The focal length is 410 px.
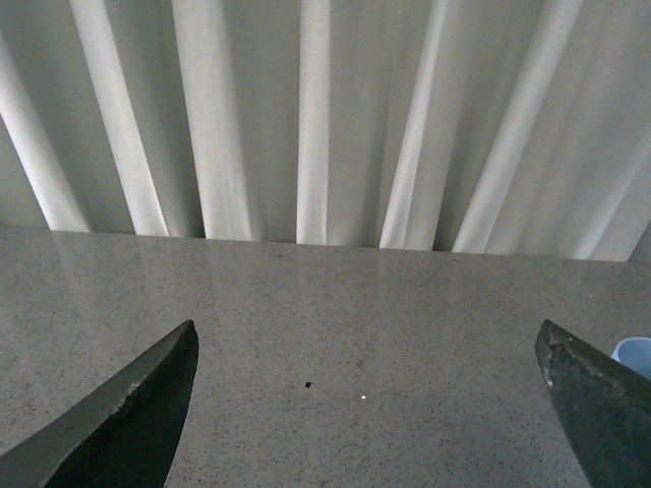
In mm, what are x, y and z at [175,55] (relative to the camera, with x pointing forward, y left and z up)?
(524, 195, 253)

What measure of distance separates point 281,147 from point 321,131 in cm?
8.8

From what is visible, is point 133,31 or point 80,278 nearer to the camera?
point 133,31

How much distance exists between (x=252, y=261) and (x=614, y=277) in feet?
1.777

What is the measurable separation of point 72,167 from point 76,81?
0.135 meters

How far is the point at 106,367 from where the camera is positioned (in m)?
0.434

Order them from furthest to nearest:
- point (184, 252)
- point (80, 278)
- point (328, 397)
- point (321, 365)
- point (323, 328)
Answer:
1. point (184, 252)
2. point (80, 278)
3. point (323, 328)
4. point (321, 365)
5. point (328, 397)

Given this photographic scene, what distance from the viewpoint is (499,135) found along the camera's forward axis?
53.0cm

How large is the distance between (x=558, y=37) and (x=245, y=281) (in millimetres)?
482

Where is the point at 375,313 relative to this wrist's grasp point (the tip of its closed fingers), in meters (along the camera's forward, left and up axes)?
(0.416, -0.056, -0.060)

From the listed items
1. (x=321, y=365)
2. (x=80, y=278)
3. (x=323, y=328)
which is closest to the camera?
(x=321, y=365)

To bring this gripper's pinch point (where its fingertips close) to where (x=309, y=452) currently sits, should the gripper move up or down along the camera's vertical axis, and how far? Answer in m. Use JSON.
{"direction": "down", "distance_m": 0.158}

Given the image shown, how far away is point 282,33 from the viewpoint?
510mm

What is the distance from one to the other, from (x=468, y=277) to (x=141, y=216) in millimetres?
517

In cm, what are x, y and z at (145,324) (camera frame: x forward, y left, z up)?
(49.3, 21.8, -9.1)

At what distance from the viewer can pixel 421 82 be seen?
0.495m

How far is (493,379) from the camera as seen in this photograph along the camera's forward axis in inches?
16.89

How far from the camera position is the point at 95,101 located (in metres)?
0.569

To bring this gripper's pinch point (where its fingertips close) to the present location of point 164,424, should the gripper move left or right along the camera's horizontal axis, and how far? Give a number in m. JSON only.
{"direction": "left", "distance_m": 0.042}

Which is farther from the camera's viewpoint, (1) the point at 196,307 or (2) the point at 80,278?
(2) the point at 80,278

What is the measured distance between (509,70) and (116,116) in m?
0.520

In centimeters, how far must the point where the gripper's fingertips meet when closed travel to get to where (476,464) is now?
32.3

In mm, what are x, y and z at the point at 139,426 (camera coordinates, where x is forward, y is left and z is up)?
(73, 34, -32)

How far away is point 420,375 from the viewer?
0.433 m

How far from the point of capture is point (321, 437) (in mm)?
370

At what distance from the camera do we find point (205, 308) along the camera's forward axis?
0.521m
